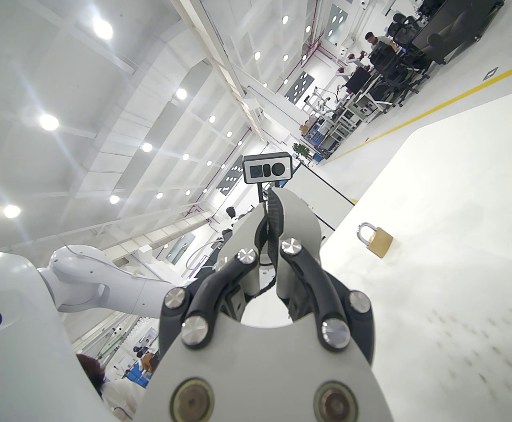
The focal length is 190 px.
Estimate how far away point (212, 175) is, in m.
6.73
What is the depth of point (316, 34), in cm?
607.1
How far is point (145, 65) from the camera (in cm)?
287.6
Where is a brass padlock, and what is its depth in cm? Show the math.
Pixel: (379, 242)
Edges: (366, 247), (380, 228)
Size in pixels = √((380 - 366)² + (247 - 228)²) = 24 px
True size ≈ 4.3 cm
Distance = focal length · true size / size in pixels = 190 · 4.3 / 24 = 34.0 cm
